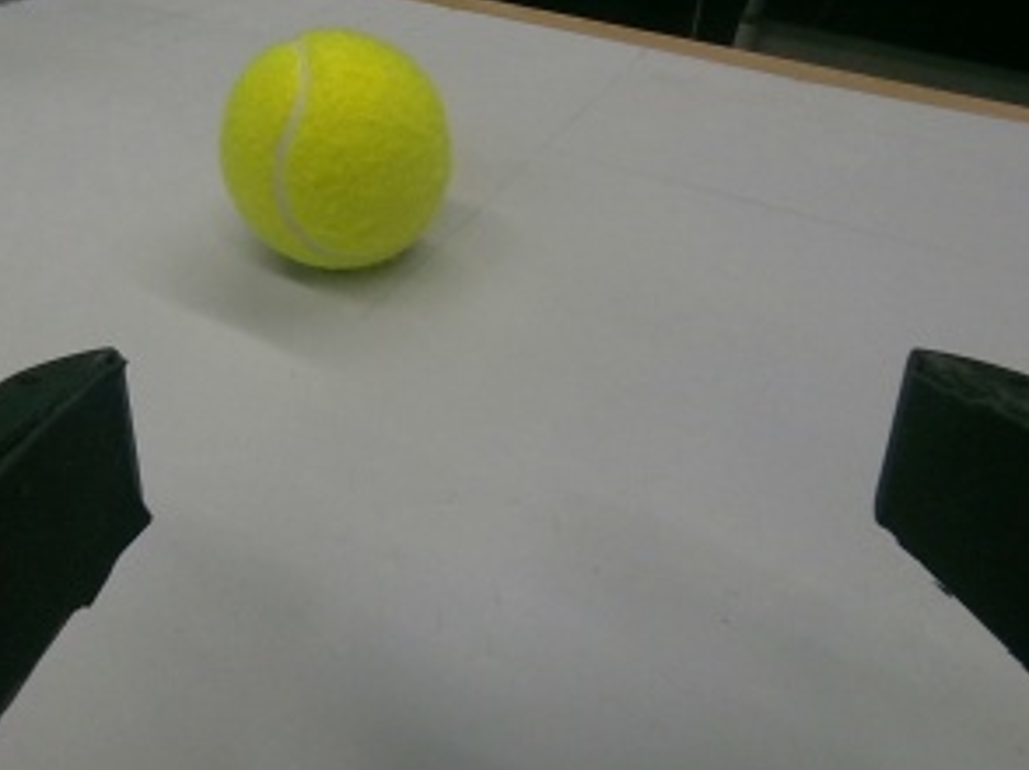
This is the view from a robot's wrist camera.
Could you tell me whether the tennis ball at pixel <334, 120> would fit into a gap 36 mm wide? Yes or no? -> no
